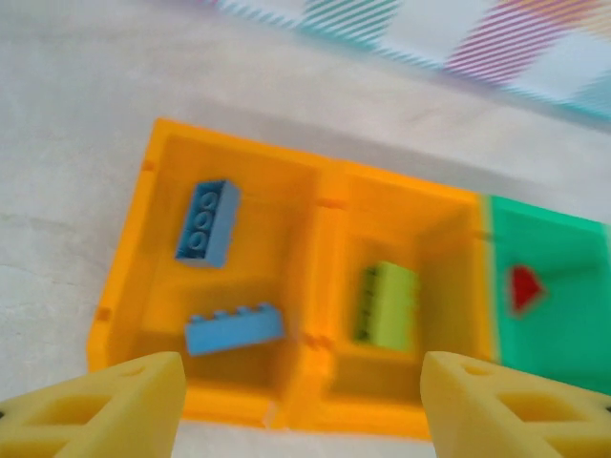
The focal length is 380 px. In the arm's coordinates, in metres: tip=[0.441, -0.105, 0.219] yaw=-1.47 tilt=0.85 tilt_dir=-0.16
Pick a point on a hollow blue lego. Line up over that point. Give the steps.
Hollow blue lego: pixel (204, 240)
Where the gripper would land: (226, 370)
Gap right in the picture ≈ -0.024 m
Gap up in the picture ≈ 0.085 m
Picture right, in the arm's axes = (cos(yaw), sin(yaw)) = (cos(-1.47), sin(-1.47)) = (0.101, -0.995)
Picture up, in the arm's axes = (-sin(yaw), cos(yaw)) = (0.995, 0.101)
Move = gap right × picture right + gap up × picture up = -0.024 × (0.101, -0.995) + 0.085 × (0.995, 0.101) = (0.082, 0.032) m
Target = tip + move = (0.441, -0.105) + (0.082, 0.032) = (0.523, -0.073) m
Length of the move = √(0.082² + 0.032²) = 0.088 m
Lined up before the move (within 0.02 m)? 0.088 ≥ 0.02, so no
